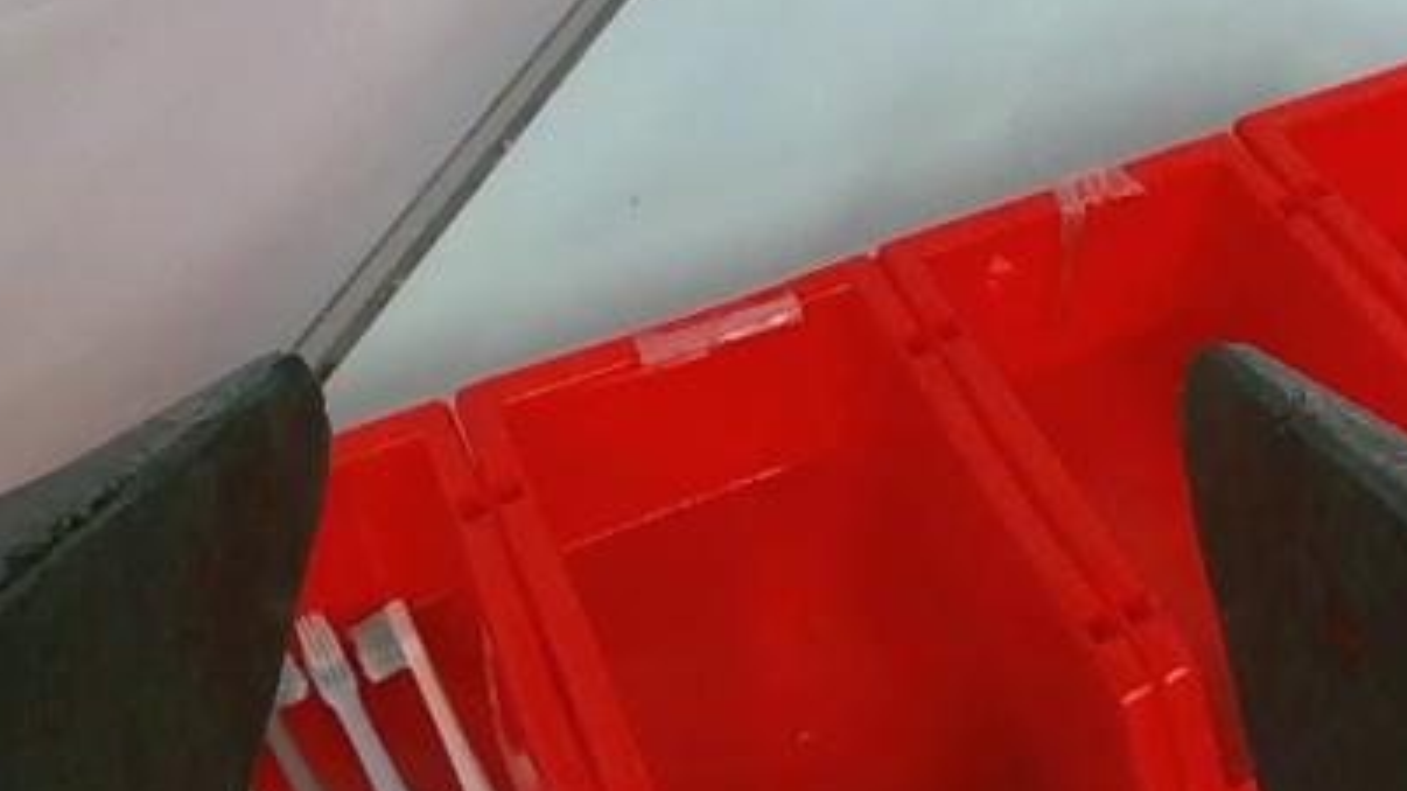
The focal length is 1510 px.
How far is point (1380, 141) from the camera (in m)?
0.480
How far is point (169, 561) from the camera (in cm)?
11.1
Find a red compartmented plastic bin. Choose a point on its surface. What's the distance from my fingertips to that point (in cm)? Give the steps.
Where the fingertips would meet: pixel (746, 392), depth ≈ 14.9 cm
Red compartmented plastic bin: pixel (869, 712), depth ≈ 40.5 cm
Forward = object depth - fingertip depth = 40.5 - 14.9 = 25.6 cm
Right of the fingertips ≈ 3.0 cm
Down from the fingertips ≈ 11.9 cm
Distance = √(forward² + right² + down²) = √(25.6² + 3.0² + 11.9²) = 28.4 cm
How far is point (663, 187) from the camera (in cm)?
55.1
